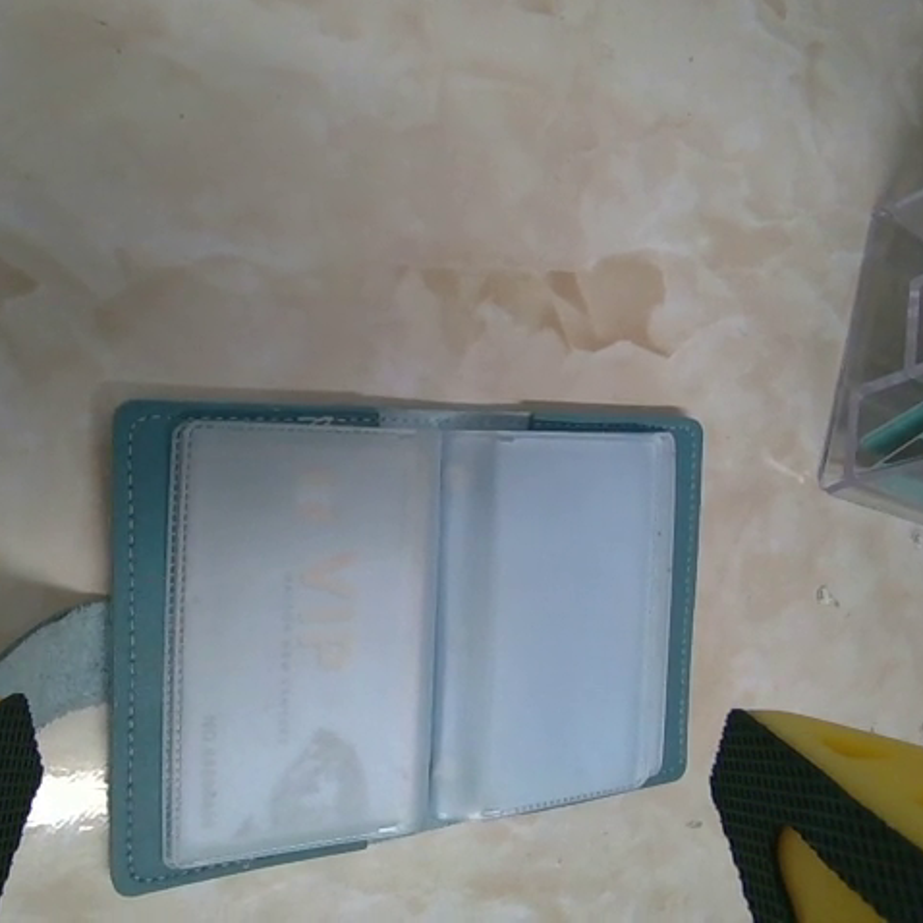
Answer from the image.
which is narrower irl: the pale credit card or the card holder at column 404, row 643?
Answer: pale credit card
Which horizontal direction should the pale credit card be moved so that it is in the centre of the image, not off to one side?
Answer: right
